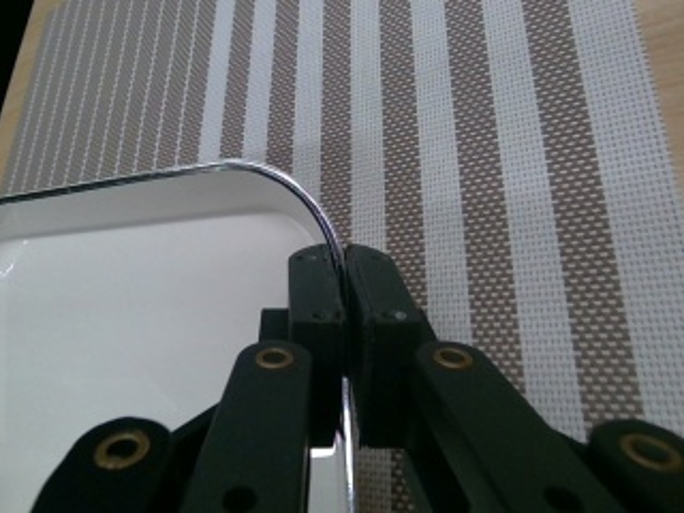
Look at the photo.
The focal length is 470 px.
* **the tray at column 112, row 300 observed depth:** 13.8 cm.
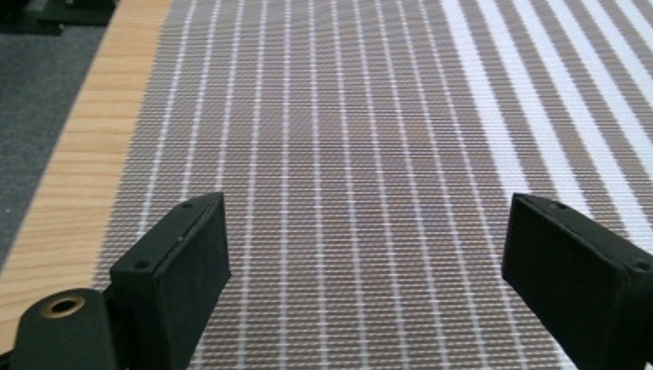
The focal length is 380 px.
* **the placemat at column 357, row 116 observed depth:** 17.0 cm.
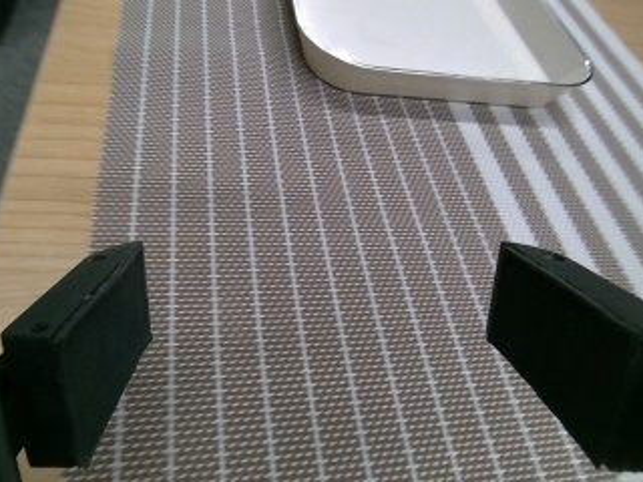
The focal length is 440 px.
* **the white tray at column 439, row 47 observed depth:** 23.9 cm.
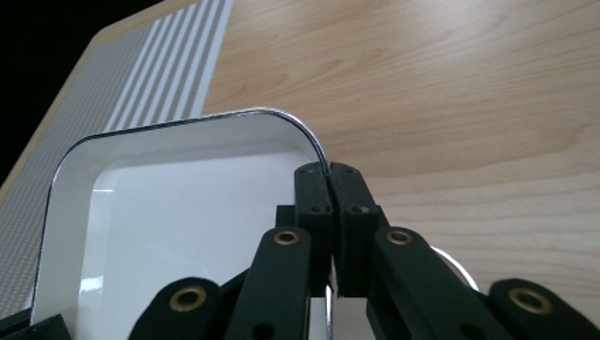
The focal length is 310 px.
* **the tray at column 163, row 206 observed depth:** 15.1 cm.
